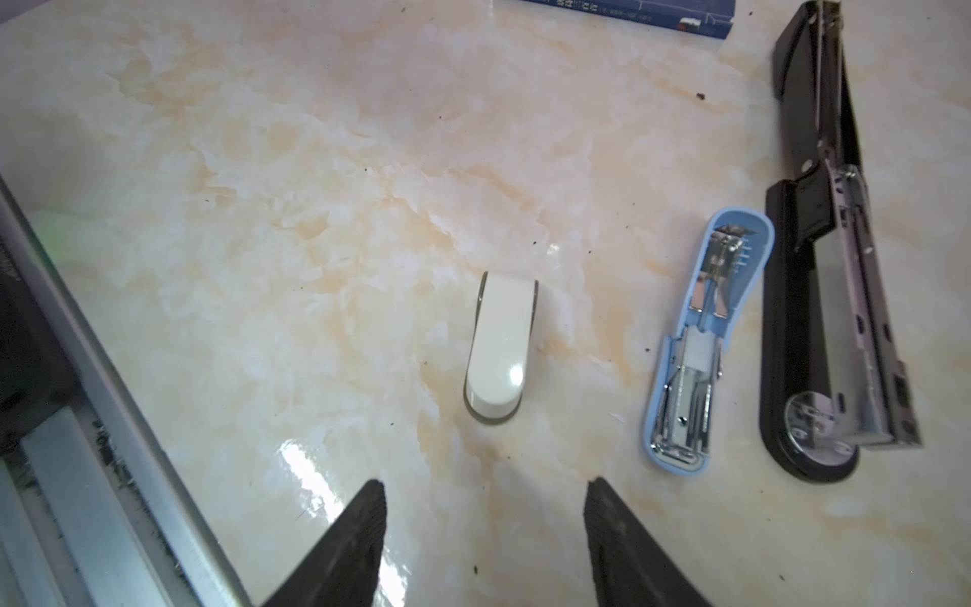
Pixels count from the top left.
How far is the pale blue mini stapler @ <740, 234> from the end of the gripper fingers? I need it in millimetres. Around 154 millimetres, I'd say.
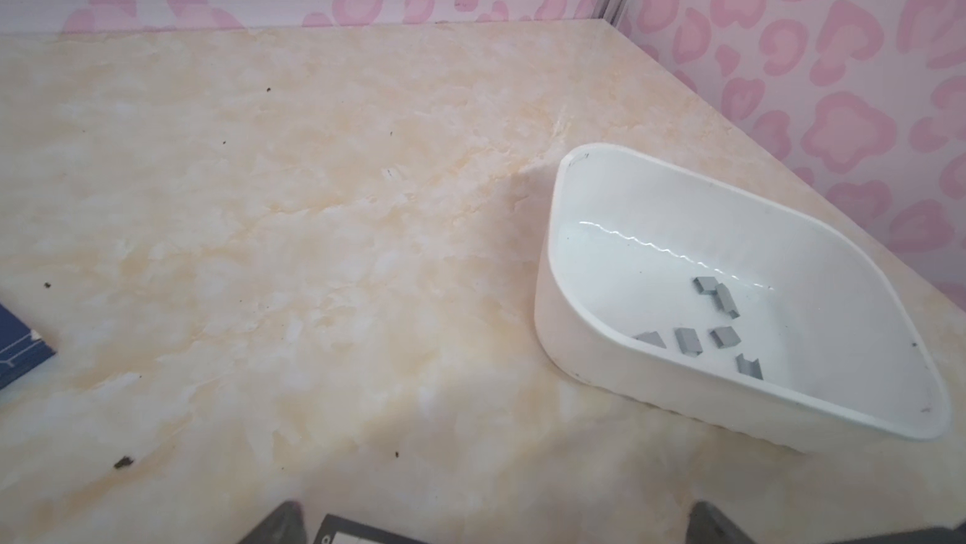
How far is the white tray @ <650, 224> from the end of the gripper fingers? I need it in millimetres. Around 288 millimetres, I'd say.
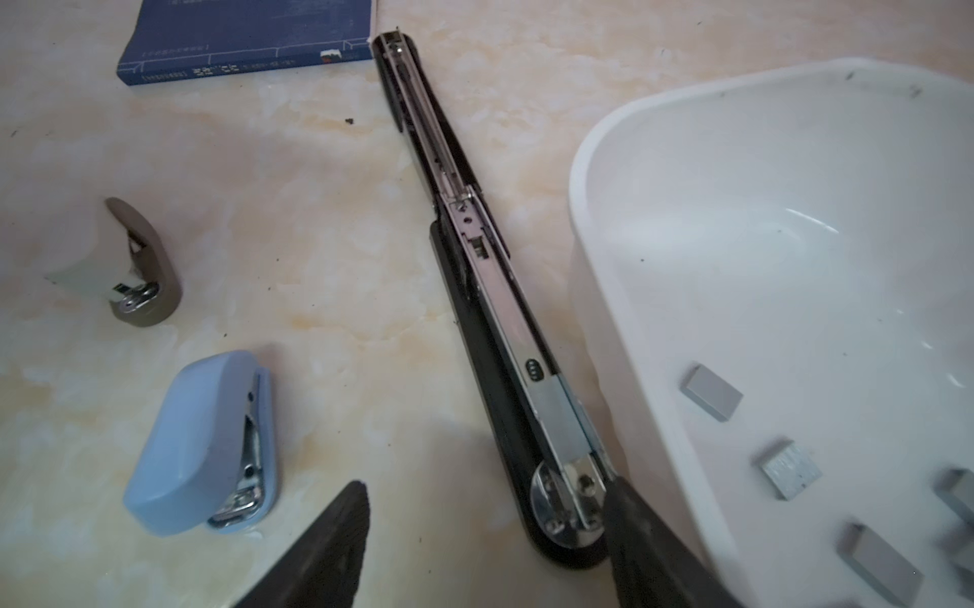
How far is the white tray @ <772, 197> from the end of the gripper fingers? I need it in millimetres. Around 181 millimetres, I'd say.
